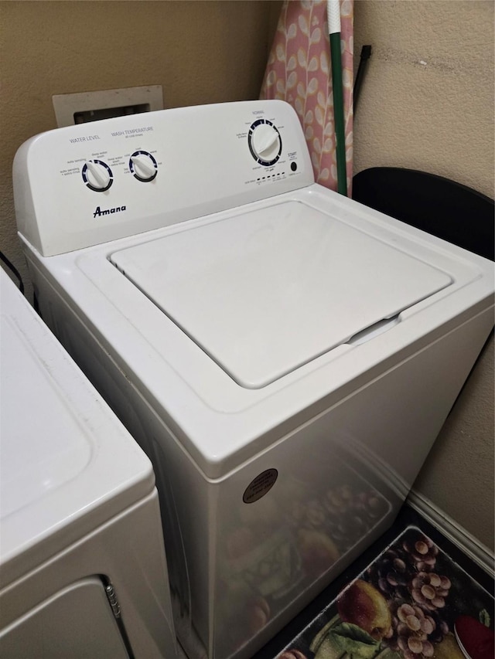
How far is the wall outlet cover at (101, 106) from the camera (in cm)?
108.7
